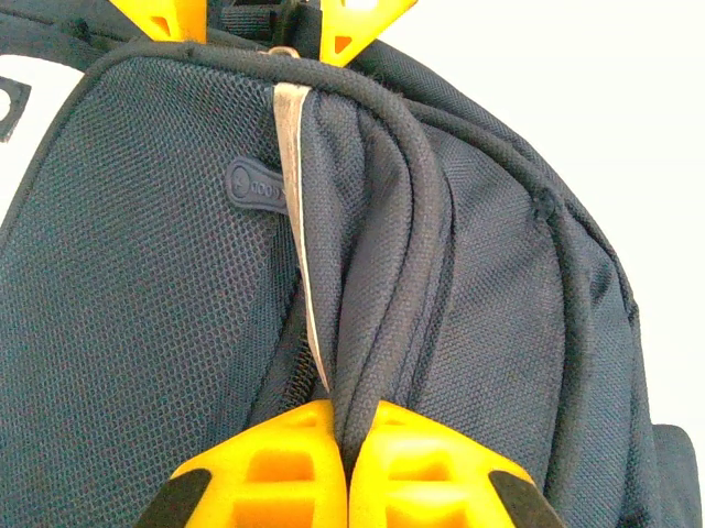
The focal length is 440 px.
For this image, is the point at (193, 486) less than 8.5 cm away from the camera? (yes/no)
yes
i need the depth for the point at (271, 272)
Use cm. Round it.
It's 11 cm away.
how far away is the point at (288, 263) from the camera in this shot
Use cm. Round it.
11 cm.
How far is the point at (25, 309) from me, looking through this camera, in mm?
130 mm from the camera.
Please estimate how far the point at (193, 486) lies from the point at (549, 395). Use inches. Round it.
It's about 4 in.
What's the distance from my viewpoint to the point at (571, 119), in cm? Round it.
Roughly 21 cm from the viewpoint.
